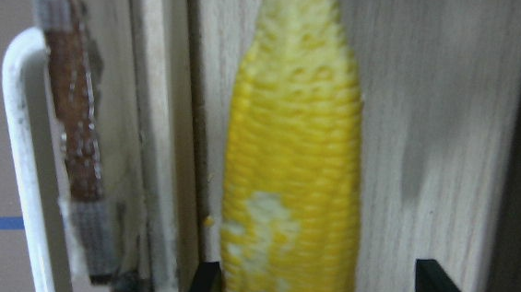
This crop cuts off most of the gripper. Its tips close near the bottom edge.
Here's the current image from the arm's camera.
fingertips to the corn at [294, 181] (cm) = 5.7
